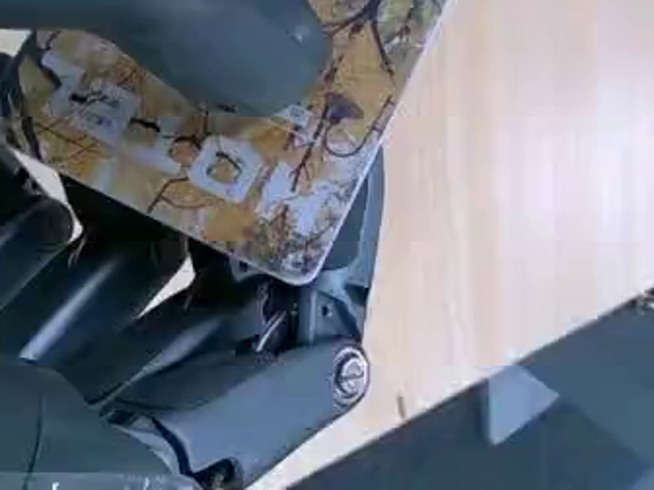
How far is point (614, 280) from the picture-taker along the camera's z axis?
51.1cm

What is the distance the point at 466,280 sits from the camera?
16.45 inches

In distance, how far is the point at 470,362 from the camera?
0.434 metres

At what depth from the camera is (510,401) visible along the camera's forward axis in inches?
64.72

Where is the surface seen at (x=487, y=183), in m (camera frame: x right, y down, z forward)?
(0.078, -0.031, 0.414)

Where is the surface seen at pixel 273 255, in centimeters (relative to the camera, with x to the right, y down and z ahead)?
(-0.8, 0.1, 12.0)

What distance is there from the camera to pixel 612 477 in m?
2.089

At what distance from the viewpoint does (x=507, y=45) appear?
0.405m

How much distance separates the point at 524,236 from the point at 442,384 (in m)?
0.089

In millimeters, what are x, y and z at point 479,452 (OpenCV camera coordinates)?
(296, 401, 1677)

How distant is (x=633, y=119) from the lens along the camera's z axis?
1.615 ft

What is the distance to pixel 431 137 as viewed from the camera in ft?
1.252

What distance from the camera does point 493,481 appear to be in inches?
68.12
